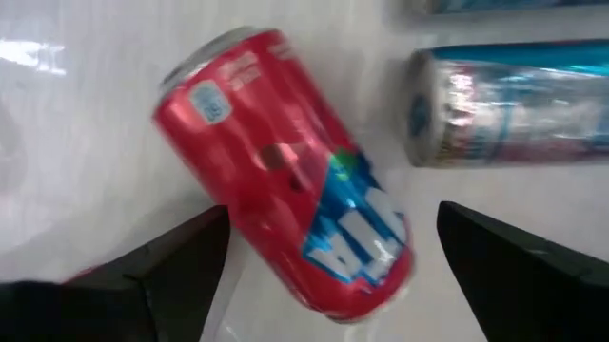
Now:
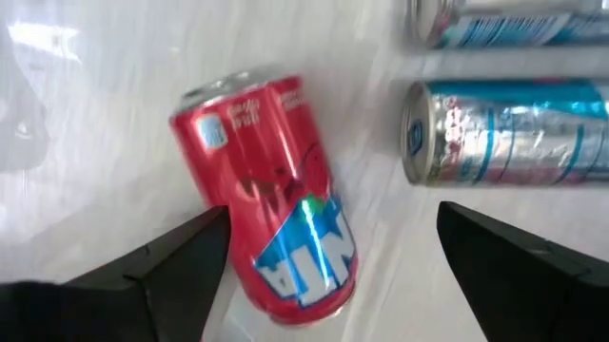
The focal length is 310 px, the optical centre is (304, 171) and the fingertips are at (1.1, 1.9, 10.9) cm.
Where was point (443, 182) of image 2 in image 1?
[453, 163]
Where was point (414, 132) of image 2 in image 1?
[415, 109]
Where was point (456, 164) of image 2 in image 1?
[468, 140]
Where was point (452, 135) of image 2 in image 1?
[462, 106]
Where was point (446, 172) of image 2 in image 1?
[458, 149]
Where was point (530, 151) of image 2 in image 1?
[547, 123]
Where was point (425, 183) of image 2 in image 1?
[432, 165]
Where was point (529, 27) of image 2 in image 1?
out of view
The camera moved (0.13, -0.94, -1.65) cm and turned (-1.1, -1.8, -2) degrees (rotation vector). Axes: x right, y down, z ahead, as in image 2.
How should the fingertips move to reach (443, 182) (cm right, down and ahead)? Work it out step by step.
Match in image 1: (453, 163)
Lens distortion: small
Without the rotation = (453, 163) rotated by (1.1, 1.8, 2) degrees = (466, 162)
Parallax in x = 466 − 443 = 23 px
Pixels from centre = 466 − 304 = 162 px
Depth = (focal length × move right − pixels from centre × move ahead) / parallax = (310 × 0.13 − 162 × (-1.65)) / 23 = (40.3 − (-267.3)) / 23 = 307.6 / 23 = 13.4 cm
Right of the camera = (x − centre x) × depth / focal length = (443 − 304) × 13.4 / 310 = 6.0 cm
Down from the camera = (y − centre y) × depth / focal length = (182 − 171) × 13.4 / 310 = 0.5 cm
Offset = (right, down, depth) − fingertips = (6.0, 0.5, 13.4) − (1.1, 1.9, 10.9) = (4.9, -1.4, 2.5) cm
Between the fingers? no
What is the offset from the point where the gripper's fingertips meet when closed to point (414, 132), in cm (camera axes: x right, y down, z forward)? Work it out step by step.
Match in image 1: (415, 109)
Lens distortion: small
Without the rotation = (415, 109) rotated by (1.1, 1.8, 2) degrees = (429, 106)
Parallax in y = 106 − 132 = -26 px
Pixels from centre = 106 − 171 = -65 px
Depth = (focal length × move down − pixels from centre × move ahead) / parallax = (310 × (-0.94) − (-65) × (-1.65)) / (-26) = (-291.4 − 107.25) / (-26) = -398.65 / (-26) = 15.3 cm
Right of the camera = (x − centre x) × depth / focal length = (414 − 304) × 15.3 / 310 = 5.4 cm
Down from the camera = (y − centre y) × depth / focal length = (132 − 171) × 15.3 / 310 = -1.9 cm
Offset = (right, down, depth) − fingertips = (5.4, -1.9, 15.3) − (1.1, 1.9, 10.9) = (4.3, -3.8, 4.4) cm
Between the fingers? no
